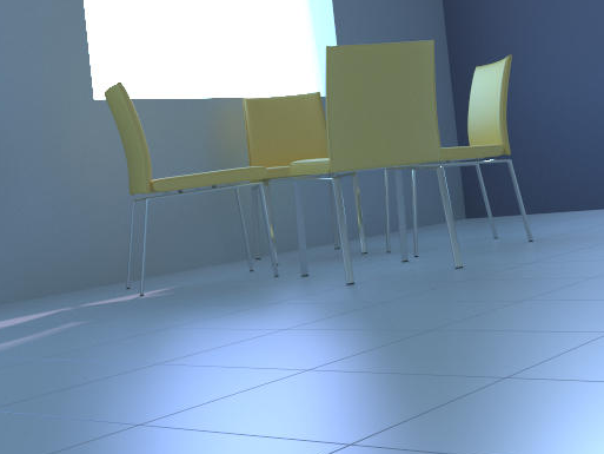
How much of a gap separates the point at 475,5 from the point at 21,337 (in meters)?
3.74

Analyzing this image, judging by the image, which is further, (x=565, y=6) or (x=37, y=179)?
(x=565, y=6)

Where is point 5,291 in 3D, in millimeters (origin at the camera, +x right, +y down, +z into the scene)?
(-1027, 221, 3791)

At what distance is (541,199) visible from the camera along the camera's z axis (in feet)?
18.3

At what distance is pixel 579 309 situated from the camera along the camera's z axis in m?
2.06

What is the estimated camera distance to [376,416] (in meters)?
1.38

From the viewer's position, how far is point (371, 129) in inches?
122

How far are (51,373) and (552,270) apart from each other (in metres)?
1.37

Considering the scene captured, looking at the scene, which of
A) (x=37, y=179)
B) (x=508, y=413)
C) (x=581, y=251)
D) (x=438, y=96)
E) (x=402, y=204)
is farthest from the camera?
(x=438, y=96)

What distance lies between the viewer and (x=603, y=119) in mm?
5269

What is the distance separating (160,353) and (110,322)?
2.27 ft

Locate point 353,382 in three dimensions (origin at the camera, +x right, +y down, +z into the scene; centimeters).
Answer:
(8, 24, 162)

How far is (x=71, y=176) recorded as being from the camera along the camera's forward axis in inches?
158

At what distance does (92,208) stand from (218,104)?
0.80m

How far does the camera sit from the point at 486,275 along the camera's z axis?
9.46ft

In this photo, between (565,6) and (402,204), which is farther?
(565,6)

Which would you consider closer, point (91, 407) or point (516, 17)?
point (91, 407)

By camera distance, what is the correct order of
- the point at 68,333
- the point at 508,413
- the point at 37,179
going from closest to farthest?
the point at 508,413, the point at 68,333, the point at 37,179

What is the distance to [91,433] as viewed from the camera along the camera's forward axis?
59.3 inches

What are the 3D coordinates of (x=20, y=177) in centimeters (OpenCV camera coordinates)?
(-100, -18, 385)

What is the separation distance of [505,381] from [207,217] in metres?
3.09

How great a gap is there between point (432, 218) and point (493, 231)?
152cm

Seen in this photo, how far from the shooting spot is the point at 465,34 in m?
5.78
